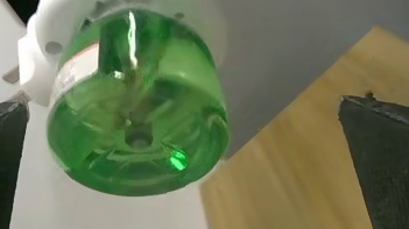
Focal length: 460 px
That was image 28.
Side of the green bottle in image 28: left.
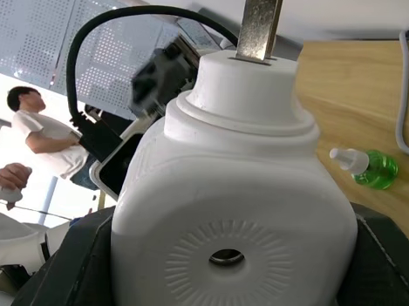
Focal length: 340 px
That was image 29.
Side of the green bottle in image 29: right.
